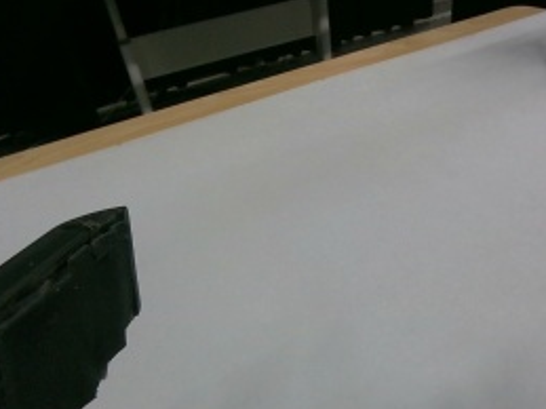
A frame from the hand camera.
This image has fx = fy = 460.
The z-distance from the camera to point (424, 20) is 2.51m.
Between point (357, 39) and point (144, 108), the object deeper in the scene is point (357, 39).
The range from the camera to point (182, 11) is 1.76m.
